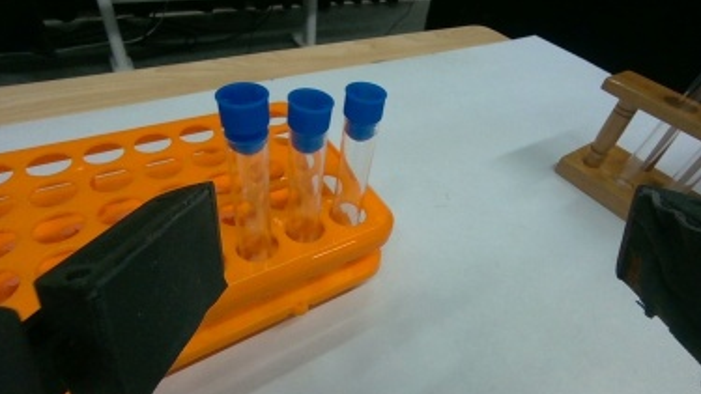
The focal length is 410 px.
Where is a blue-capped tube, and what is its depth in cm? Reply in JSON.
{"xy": [365, 94], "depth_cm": 15.6}
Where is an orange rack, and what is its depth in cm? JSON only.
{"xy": [66, 187], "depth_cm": 18.4}
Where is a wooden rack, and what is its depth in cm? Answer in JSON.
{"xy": [591, 167], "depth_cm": 31.8}
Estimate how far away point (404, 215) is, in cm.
26.9
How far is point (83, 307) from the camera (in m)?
0.052
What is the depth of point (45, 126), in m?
0.282
